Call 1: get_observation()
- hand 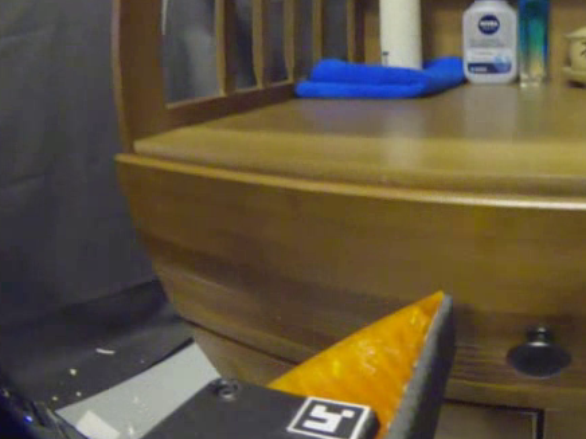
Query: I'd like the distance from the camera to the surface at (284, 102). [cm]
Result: 39.9cm.
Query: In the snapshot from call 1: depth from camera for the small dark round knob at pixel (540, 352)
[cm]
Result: 14.1cm.
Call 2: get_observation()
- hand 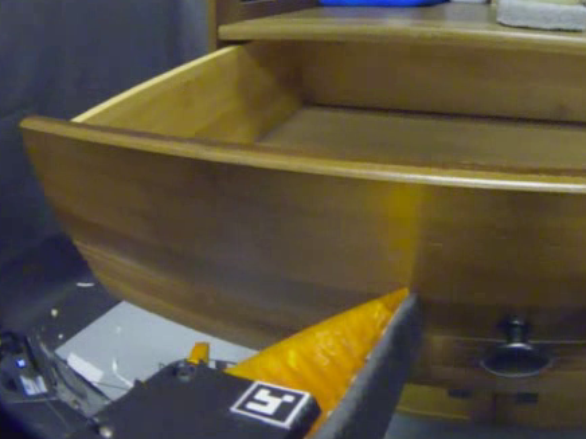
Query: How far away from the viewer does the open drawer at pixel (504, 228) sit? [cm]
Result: 12.2cm.
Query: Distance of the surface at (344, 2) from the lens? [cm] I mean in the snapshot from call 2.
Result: 46.5cm.
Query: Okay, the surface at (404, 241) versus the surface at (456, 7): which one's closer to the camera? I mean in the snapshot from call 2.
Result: The surface at (404, 241).
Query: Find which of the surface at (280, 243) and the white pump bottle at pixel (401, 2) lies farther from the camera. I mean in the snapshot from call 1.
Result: The white pump bottle at pixel (401, 2).
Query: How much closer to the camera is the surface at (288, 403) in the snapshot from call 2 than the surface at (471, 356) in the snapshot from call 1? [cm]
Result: 8.9cm.
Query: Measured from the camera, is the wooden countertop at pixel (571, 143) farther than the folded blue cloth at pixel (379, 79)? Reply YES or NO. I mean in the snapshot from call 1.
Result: NO.
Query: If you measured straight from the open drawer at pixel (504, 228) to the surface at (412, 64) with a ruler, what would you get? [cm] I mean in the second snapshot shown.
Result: 33.3cm.
